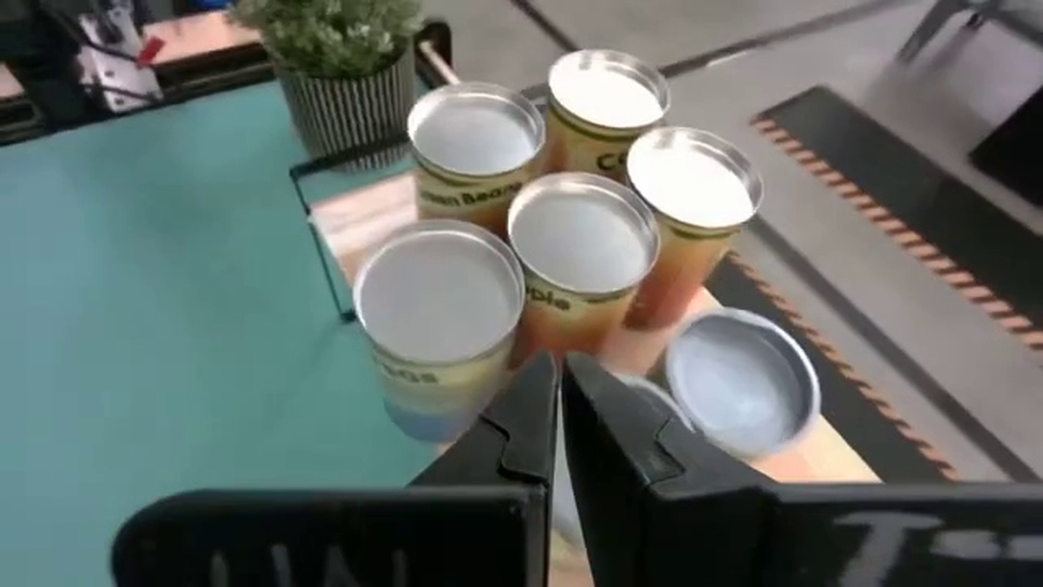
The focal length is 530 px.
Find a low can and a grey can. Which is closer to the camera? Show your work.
Low can: at (476, 124), depth ≈ 26.8 cm
Grey can: at (440, 284), depth ≈ 21.8 cm
Compare the depths: 21.8 < 26.8
Closer to the camera: grey can
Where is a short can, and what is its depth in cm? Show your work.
Location: (610, 92)
Opposite edges: (547, 112), (661, 118)
Span in pixels = √((661 - 547)² + (118 - 112)²) = 114 px
Physical span ≈ 6.1 cm
Depth = focal length × physical span / span in pixels = 530 × 6.1 / 114 = 28.4 cm
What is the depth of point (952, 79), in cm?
230.0
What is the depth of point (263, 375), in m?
0.433
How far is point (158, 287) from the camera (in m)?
0.467
